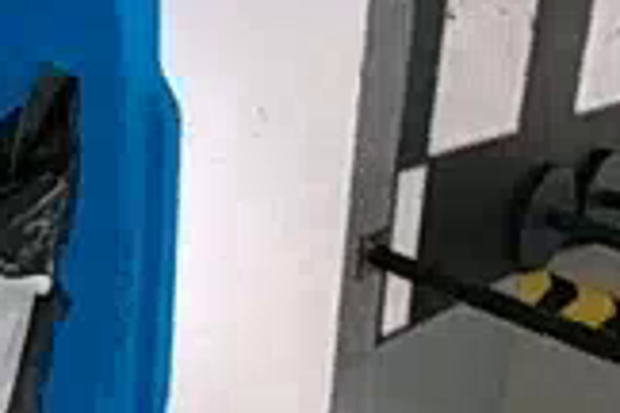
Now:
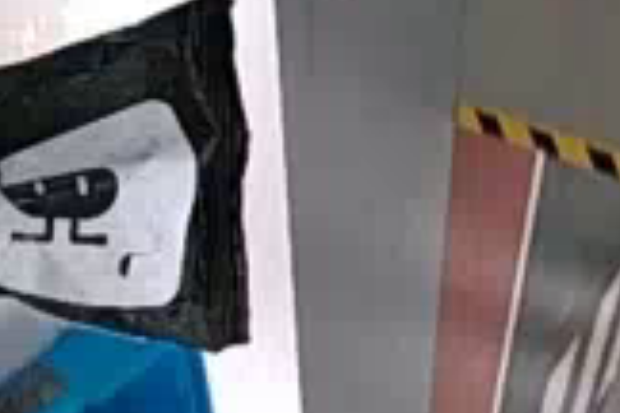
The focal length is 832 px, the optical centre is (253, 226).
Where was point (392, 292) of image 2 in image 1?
out of view
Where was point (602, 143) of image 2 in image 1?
out of view
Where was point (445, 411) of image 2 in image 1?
out of view
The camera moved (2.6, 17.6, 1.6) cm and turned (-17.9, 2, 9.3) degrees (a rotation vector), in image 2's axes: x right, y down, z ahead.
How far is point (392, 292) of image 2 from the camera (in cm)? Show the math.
In image 1: out of view, so can't triangulate
Depth by eye: about 292.1 cm
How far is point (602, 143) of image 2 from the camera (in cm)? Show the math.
In image 1: out of view, so can't triangulate
Depth by eye: about 245.3 cm
